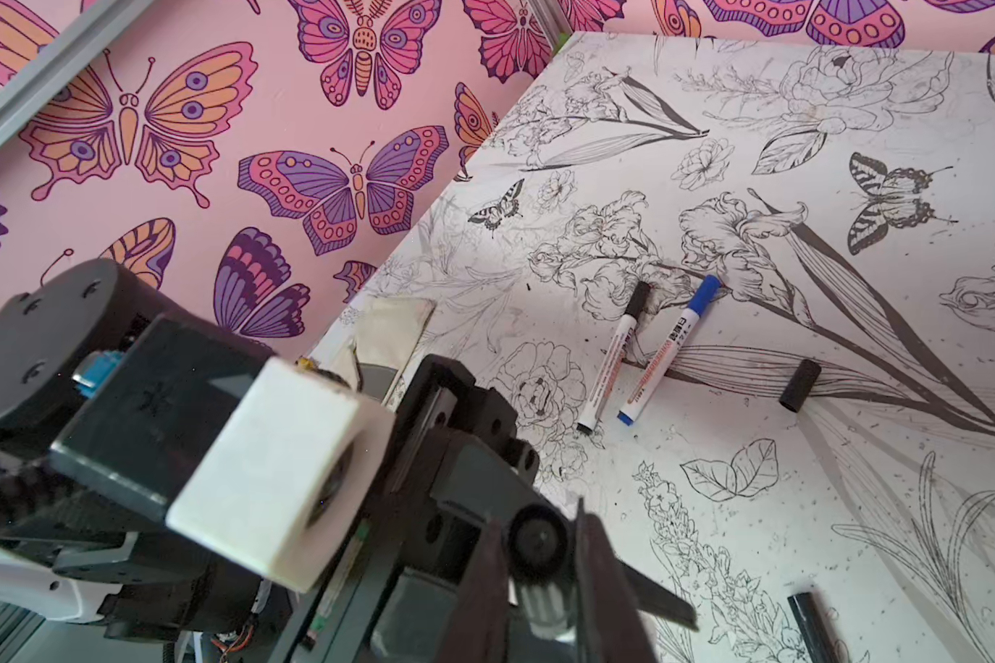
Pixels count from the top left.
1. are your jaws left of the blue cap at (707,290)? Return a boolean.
true
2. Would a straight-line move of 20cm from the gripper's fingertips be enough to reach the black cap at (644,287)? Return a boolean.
false
